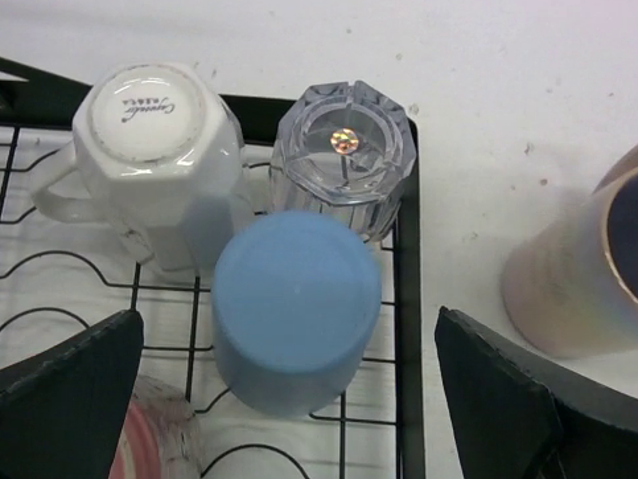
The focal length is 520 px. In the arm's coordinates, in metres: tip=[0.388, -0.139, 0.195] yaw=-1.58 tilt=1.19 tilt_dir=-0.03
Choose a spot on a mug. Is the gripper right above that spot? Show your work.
Mug: pixel (153, 151)
Spot straight below the gripper: (283, 363)
Gap right in the picture ≈ -0.055 m
Gap up in the picture ≈ 0.086 m
Picture right, in the arm's axes = (cos(yaw), sin(yaw)) = (cos(-1.58), sin(-1.58)) = (-0.009, -1.000)
Picture up, in the arm's axes = (-sin(yaw), cos(yaw)) = (1.000, -0.009)
Move = gap right × picture right + gap up × picture up = -0.055 × (-0.009, -1.000) + 0.086 × (1.000, -0.009) = (0.086, 0.054) m
Target = tip + move = (0.388, -0.139) + (0.086, 0.054) = (0.474, -0.085) m
Distance to move = √(0.086² + 0.054²) = 0.102 m
Lined up (within 0.02 m)? 0.102 ≥ 0.02, so no
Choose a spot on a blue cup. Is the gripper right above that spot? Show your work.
Blue cup: pixel (297, 281)
Spot straight below the gripper: (283, 363)
Gap right in the picture ≈ 0.004 m
Gap up in the picture ≈ 0.028 m
Picture right, in the arm's axes = (cos(yaw), sin(yaw)) = (cos(-1.58), sin(-1.58)) = (-0.009, -1.000)
Picture up, in the arm's axes = (-sin(yaw), cos(yaw)) = (1.000, -0.009)
Move = gap right × picture right + gap up × picture up = 0.004 × (-0.009, -1.000) + 0.028 × (1.000, -0.009) = (0.028, -0.004) m
Target = tip + move = (0.388, -0.139) + (0.028, -0.004) = (0.416, -0.143) m
Distance to move = √(0.028² + (-0.004)²) = 0.028 m
Lined up (within 0.02 m)? 0.028 ≥ 0.02, so no
